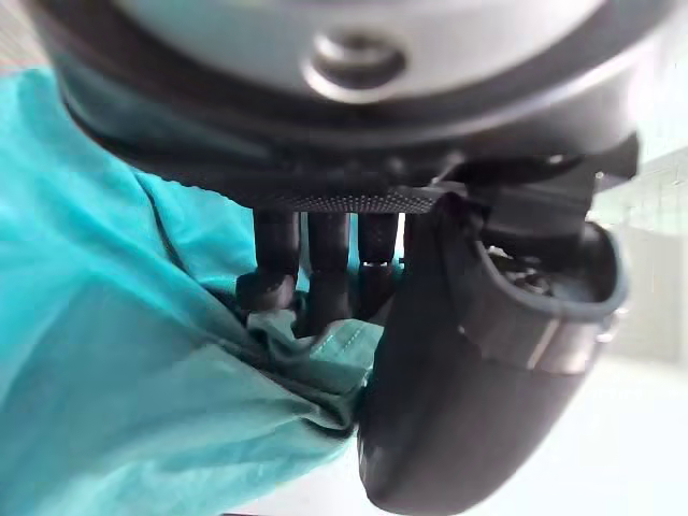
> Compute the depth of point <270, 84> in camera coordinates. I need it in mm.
Its depth is about 44 mm.
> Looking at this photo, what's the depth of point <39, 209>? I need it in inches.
It's about 5.3 in away.
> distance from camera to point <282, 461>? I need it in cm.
I'd estimate 10.5 cm.
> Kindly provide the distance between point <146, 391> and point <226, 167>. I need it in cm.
Approximately 8.9 cm.
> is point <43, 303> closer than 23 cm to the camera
yes
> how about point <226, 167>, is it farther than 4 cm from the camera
yes
